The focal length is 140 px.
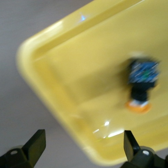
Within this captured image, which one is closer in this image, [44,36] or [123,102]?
[44,36]

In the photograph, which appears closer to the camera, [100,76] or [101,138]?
[100,76]

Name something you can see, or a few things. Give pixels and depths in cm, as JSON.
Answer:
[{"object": "yellow button", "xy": [142, 87], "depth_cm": 19.0}]

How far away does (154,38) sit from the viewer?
0.608 feet

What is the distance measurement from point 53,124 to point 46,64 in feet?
0.392

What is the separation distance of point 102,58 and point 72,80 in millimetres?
57

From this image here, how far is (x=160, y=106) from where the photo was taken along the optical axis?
0.235 meters

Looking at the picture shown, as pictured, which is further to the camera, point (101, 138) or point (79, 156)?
point (79, 156)

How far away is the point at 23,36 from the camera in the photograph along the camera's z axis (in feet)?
0.634

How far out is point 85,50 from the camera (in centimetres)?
19.7

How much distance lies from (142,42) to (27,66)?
0.161 metres

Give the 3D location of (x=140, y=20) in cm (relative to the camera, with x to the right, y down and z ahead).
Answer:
(7.7, -8.6, 17.6)

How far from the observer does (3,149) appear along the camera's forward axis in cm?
29.5

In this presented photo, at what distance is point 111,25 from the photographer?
18.1 cm

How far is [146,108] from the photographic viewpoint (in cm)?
20.6

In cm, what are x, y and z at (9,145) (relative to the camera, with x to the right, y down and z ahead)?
(-15.3, 12.6, 28.9)

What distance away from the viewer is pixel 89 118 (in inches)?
9.90

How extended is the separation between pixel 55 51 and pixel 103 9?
3.42 inches
